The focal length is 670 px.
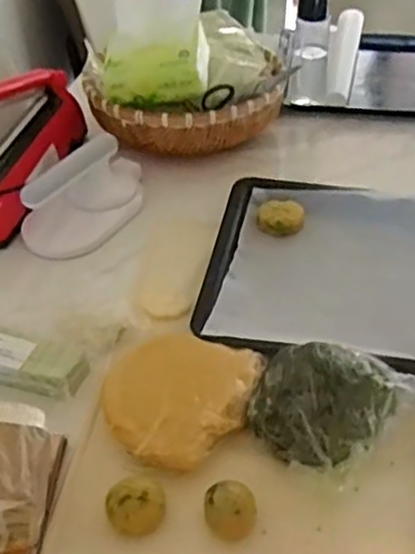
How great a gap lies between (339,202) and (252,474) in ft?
1.400

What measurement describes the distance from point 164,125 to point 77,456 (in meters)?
0.501

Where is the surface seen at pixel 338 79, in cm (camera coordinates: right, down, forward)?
(22.1, -32.9, 115.5)

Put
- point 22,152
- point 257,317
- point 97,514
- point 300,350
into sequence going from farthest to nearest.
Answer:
point 22,152, point 257,317, point 300,350, point 97,514

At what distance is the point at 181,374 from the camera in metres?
0.669

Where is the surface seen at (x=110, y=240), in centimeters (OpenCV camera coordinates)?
(-12.8, -4.7, 89.4)

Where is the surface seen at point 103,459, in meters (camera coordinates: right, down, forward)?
(-0.100, 0.175, 0.626)

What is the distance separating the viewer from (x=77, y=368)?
69.4 centimetres

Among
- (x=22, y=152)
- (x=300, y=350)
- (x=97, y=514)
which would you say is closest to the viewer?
(x=97, y=514)

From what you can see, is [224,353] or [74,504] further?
[224,353]

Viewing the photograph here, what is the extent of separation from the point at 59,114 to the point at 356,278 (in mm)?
504

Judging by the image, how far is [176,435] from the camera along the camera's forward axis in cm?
61.0

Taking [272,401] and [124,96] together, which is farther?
[124,96]

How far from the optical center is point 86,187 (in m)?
0.909

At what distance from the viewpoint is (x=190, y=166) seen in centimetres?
101.9

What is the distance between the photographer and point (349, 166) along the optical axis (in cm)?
104.9

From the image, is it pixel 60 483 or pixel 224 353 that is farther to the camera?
pixel 224 353

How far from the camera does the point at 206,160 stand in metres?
1.031

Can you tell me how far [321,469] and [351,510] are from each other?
51 millimetres

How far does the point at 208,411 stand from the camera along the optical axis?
24.53 inches

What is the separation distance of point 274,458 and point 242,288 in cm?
23.5

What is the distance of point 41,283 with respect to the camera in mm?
823

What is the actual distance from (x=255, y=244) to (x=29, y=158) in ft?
1.106
